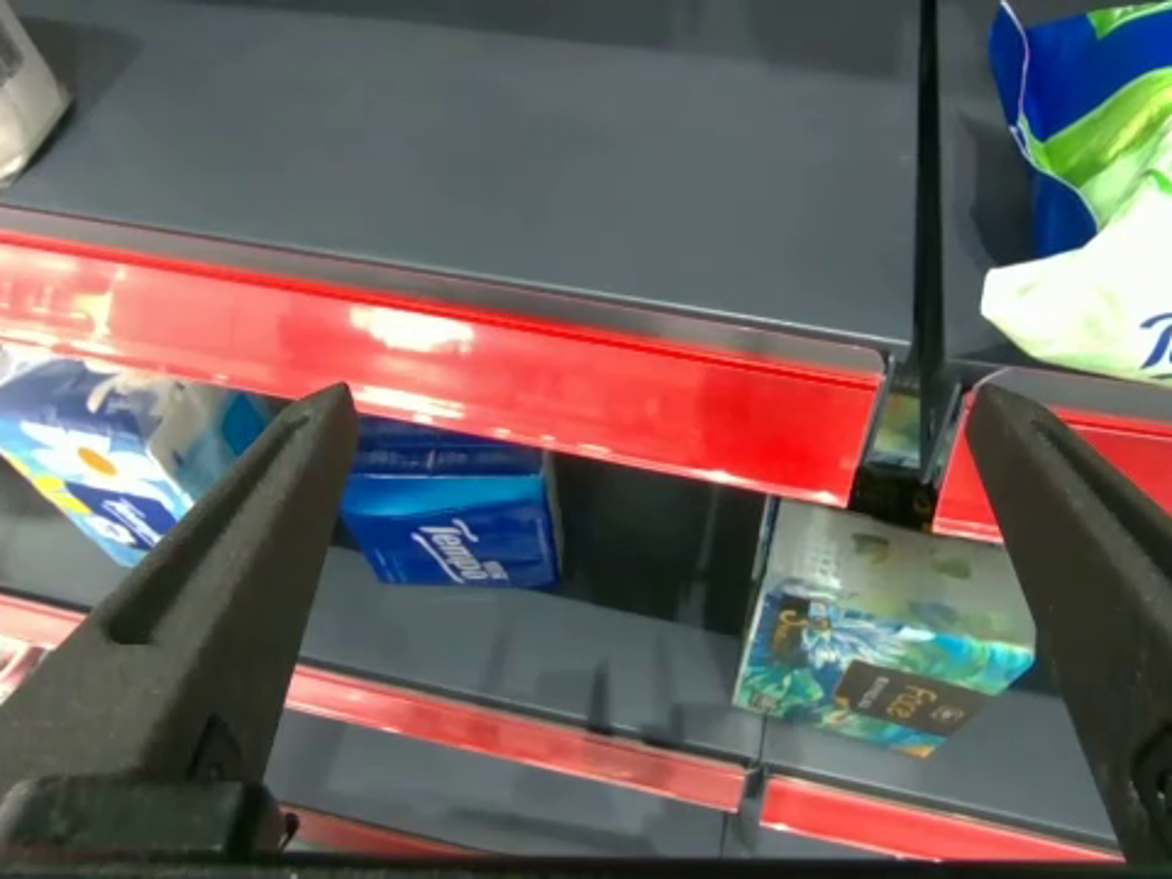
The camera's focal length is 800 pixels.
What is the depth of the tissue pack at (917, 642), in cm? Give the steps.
True size: about 13.9 cm
Edge pixels: (757, 604), (1026, 668)
Apparent size = sqrt((1026 - 757)^2 + (668 - 604)^2) = 277 px
Distance from the camera = focal length * true size / apparent size = 800 * 13.9 / 277 = 40.1 cm
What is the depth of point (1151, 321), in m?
0.170
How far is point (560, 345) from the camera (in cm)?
23.4
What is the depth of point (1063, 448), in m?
0.106
